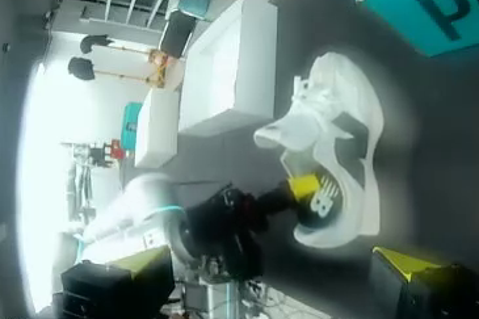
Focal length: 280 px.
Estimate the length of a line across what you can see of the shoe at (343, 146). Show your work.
Physical size ≈ 15.0 cm
Opposite edges: (286, 171), (383, 130)
Apparent size = √((383 − 286)² + (171 − 130)²) = 105 px
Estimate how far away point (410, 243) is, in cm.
32.1
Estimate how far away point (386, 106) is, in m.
0.372
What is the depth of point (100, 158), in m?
1.599
